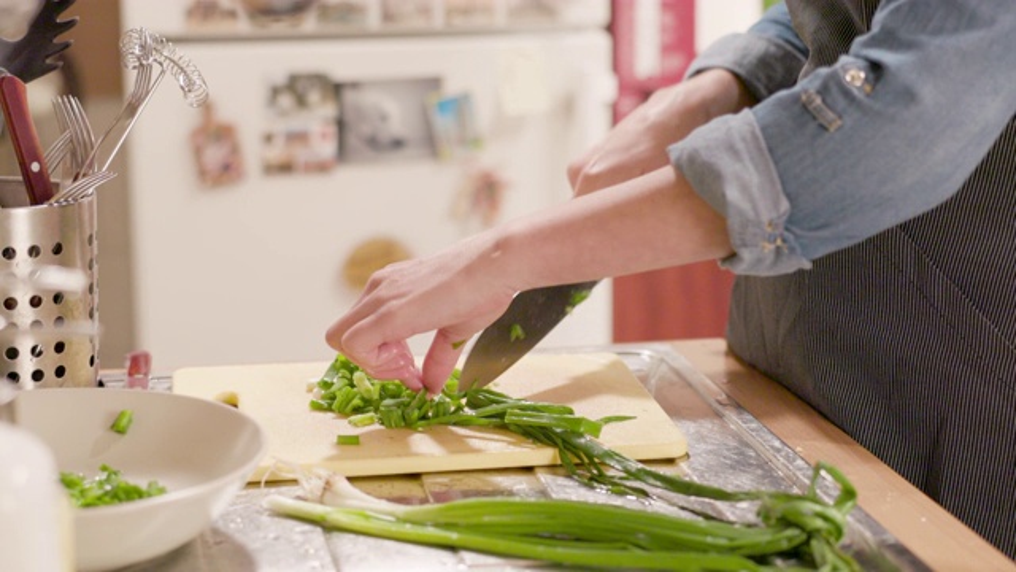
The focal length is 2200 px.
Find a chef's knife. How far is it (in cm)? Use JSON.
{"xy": [519, 331], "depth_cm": 163.2}
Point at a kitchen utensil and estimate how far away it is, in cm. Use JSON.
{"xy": [440, 444], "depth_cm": 149.1}
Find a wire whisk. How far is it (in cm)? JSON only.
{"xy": [143, 89], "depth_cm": 149.5}
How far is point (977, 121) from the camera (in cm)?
136.7
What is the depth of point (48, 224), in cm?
144.2
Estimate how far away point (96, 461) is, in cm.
140.6
